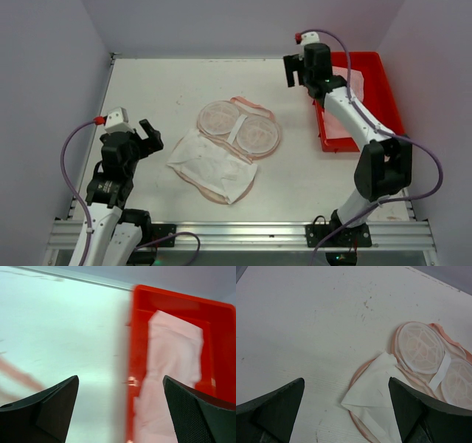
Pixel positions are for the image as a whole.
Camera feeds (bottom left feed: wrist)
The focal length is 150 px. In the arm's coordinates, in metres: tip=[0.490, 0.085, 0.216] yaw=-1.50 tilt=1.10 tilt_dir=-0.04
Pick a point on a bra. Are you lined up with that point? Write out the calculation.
Bra: pixel (173, 362)
Going straight down, the gripper lands at: (102, 381)
Offset right in the image ≈ 0.171 m
Offset up in the image ≈ 0.048 m
Image right, in the arm's axes = (cos(yaw), sin(yaw)) = (cos(-1.50), sin(-1.50)) = (0.071, -0.997)
Image up, in the arm's axes = (-sin(yaw), cos(yaw)) = (0.997, 0.071)
Move = offset right × image right + offset up × image up = 0.171 × (0.071, -0.997) + 0.048 × (0.997, 0.071) = (0.060, -0.167) m
Target = tip + move = (0.490, 0.085) + (0.060, -0.167) = (0.550, -0.082) m
Distance to move = √(0.060² + (-0.167)²) = 0.177 m
Lined up (within 0.02 m)? 0.177 ≥ 0.02, so no
